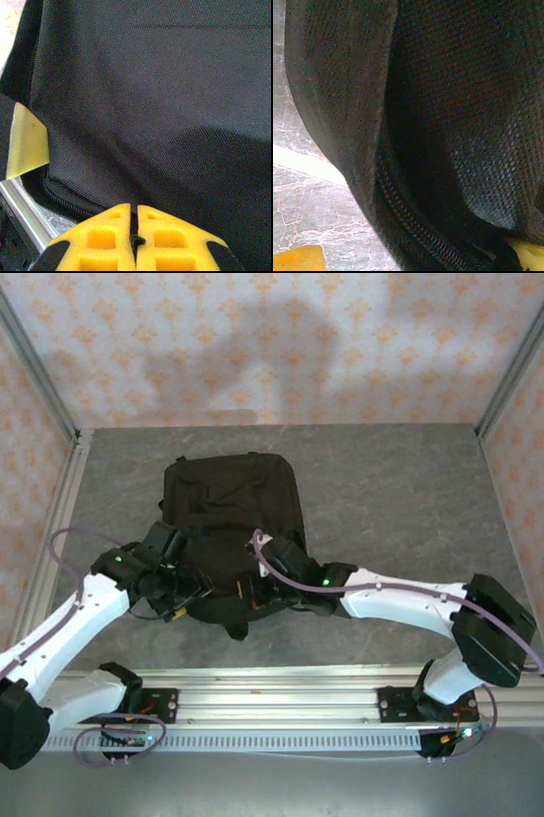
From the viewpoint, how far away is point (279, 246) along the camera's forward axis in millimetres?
190

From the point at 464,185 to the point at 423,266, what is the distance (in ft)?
0.09

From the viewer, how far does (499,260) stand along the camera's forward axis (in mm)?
89

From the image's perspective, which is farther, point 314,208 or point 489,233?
point 314,208

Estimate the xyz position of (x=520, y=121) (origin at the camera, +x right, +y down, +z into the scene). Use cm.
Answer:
(2.8, -0.3, 7.2)

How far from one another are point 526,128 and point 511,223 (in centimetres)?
2.8

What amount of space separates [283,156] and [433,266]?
0.12 metres

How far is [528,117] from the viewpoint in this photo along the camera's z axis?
7.2 cm

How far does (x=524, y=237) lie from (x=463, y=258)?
0.75 inches

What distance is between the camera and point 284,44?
143 millimetres

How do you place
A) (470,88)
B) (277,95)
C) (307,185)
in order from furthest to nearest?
(307,185) → (277,95) → (470,88)

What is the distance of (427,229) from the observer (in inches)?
3.20

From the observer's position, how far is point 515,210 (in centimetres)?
8.0

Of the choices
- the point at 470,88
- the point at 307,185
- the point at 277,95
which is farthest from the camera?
the point at 307,185

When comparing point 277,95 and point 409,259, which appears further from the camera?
point 277,95

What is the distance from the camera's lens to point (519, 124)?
72 millimetres

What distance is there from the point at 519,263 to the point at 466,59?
2.09 inches

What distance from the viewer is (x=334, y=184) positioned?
18.8 centimetres

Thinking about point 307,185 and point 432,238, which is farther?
point 307,185

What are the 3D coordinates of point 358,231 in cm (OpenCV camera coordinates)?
(-3.6, 6.9, 20.8)

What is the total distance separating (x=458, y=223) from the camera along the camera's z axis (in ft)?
0.28

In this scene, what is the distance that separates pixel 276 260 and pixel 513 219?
66mm

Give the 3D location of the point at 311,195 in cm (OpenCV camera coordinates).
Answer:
(-6.2, 3.8, 18.5)
